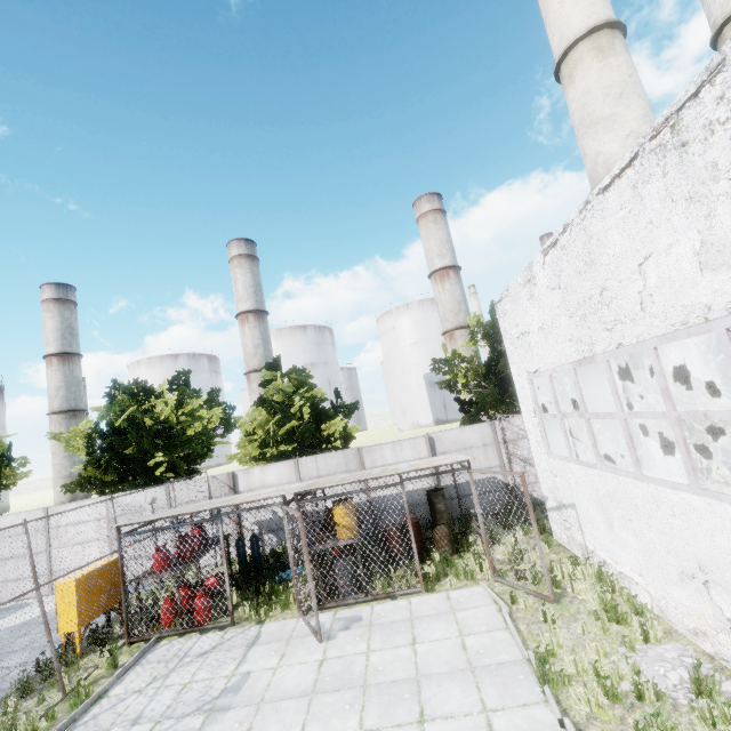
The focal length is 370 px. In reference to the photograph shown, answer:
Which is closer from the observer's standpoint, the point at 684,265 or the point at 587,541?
the point at 684,265

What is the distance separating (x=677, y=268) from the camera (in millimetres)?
5121

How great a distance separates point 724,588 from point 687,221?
211 inches

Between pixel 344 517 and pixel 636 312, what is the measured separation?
8590 mm

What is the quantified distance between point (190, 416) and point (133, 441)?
9.78 feet

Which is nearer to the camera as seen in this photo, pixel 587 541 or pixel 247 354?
pixel 587 541

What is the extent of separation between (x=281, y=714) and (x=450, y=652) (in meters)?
3.31

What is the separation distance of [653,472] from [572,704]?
873 centimetres

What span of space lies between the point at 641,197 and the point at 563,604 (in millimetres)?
8256

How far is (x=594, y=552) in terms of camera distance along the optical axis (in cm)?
920

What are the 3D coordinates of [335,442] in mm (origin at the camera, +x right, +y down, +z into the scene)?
(-1443, 3675, 17422)

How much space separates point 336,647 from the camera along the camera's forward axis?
8.18 metres

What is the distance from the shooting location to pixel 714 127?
4246 mm

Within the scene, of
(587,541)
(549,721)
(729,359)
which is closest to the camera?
(729,359)

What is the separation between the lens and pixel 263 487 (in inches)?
631

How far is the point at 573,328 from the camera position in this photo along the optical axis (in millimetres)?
8070

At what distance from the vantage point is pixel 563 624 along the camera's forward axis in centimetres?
745

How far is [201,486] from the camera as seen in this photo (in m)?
15.5

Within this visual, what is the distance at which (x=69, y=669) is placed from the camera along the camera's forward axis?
8953mm

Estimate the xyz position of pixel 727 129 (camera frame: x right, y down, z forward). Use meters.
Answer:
(4.07, -2.66, 4.12)

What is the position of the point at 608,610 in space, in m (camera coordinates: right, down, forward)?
(4.84, 4.88, 7.29)

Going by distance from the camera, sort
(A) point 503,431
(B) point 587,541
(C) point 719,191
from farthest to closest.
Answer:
(A) point 503,431 > (B) point 587,541 > (C) point 719,191

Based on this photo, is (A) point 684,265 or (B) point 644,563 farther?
(B) point 644,563
